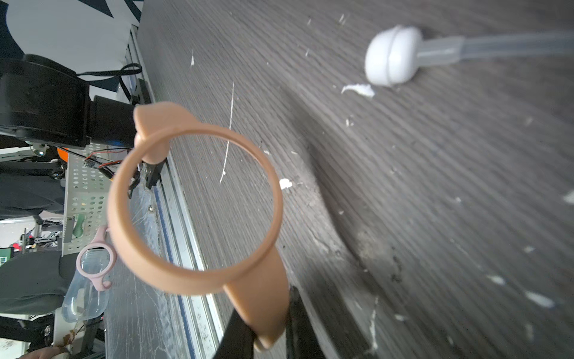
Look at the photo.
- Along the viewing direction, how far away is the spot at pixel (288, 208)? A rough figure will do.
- I'd say 12 cm.
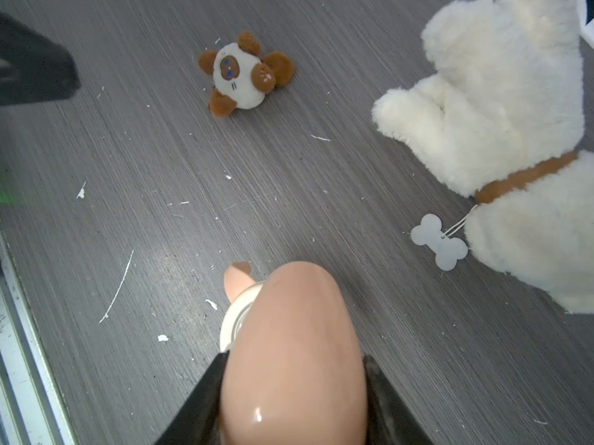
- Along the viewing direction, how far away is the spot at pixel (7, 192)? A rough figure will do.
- I'd say 31 cm.
